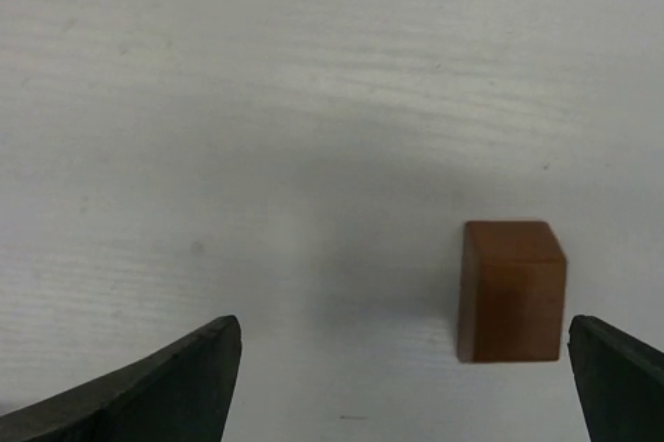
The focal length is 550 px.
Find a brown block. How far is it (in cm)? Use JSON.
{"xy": [513, 258], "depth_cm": 16.0}
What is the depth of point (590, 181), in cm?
18.8
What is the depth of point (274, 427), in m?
0.198
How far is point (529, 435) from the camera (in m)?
0.208
